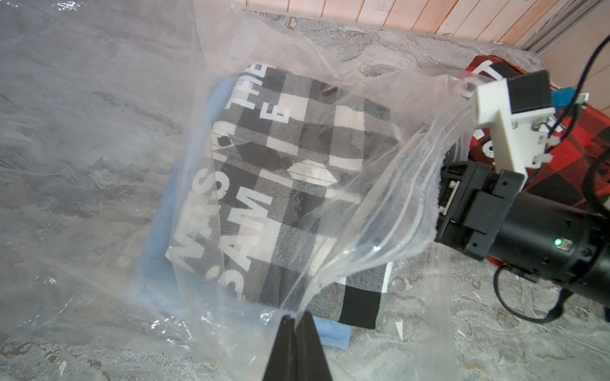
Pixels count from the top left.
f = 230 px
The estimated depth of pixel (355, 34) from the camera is 0.432 metres.
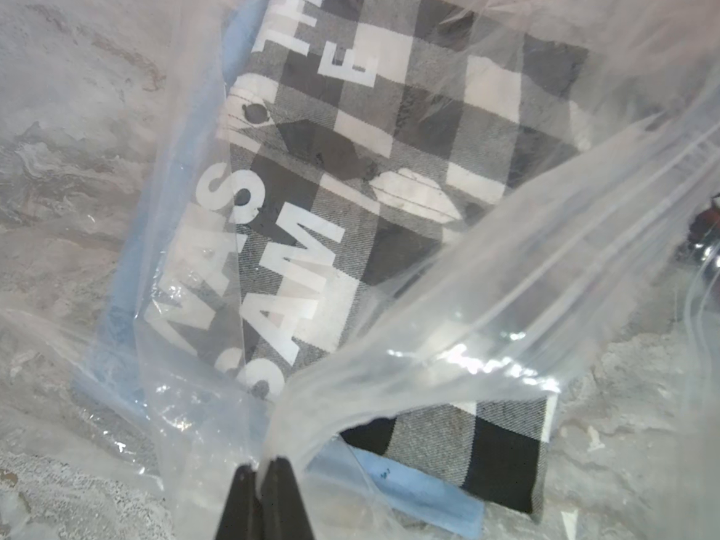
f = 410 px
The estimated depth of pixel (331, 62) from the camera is 0.295 metres.
